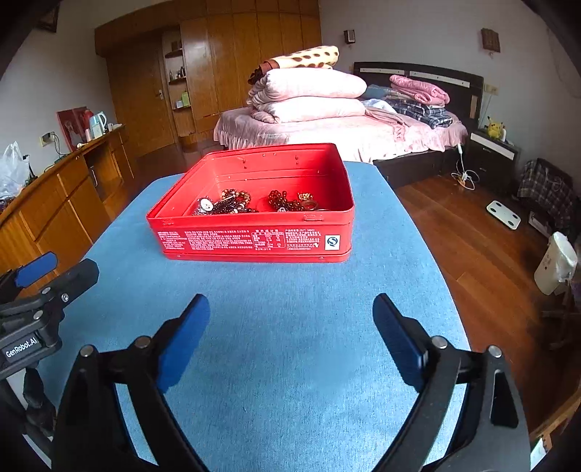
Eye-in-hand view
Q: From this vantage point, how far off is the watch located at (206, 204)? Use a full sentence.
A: Looking through the camera, the watch located at (206, 204) is about 34 centimetres away.
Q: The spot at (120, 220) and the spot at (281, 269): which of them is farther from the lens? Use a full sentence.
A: Between the spot at (120, 220) and the spot at (281, 269), the object deeper in the scene is the spot at (120, 220).
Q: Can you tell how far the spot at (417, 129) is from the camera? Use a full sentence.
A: In this image, the depth of the spot at (417, 129) is roughly 119 centimetres.
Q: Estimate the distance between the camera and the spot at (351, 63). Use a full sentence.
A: Along the camera's viewing axis, the spot at (351, 63) is 247 centimetres out.
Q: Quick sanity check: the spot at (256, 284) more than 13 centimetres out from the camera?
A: yes
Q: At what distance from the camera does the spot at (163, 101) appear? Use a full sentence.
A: The spot at (163, 101) appears at a camera distance of 269 centimetres.
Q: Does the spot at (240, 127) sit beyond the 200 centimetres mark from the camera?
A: no
